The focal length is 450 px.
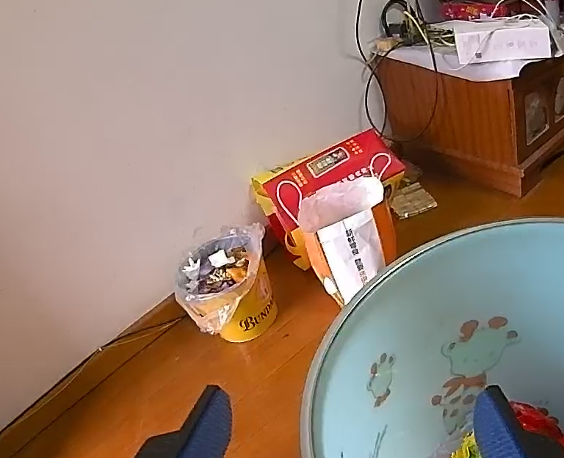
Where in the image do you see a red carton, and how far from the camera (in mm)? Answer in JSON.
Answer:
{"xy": [329, 172], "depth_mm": 1128}

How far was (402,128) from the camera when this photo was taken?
4.652 feet

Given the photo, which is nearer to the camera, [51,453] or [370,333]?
[370,333]

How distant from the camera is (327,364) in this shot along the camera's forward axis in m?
0.204

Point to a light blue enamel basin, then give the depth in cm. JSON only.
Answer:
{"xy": [541, 225], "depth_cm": 22.6}

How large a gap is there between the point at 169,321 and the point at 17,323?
432mm

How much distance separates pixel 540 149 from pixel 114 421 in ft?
4.556

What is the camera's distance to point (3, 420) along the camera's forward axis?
3.415ft

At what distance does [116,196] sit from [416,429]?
0.985 metres

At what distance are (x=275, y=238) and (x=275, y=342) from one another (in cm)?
33.5

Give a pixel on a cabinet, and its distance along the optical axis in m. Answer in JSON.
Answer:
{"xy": [506, 112], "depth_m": 1.053}

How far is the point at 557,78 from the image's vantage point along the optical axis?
1.113 metres

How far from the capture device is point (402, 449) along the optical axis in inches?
10.27

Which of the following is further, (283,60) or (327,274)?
(283,60)

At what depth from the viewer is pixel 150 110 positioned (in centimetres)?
107.3

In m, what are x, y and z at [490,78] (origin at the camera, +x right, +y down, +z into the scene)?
(0.505, -0.393, 1.006)

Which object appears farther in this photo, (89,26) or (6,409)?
(6,409)

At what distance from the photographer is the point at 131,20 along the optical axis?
3.176 feet

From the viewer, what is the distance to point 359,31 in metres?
1.291

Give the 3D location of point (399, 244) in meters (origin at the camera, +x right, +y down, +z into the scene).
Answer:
(0.314, 0.038, 1.183)

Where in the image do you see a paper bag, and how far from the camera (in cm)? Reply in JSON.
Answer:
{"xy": [351, 245], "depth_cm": 94.3}
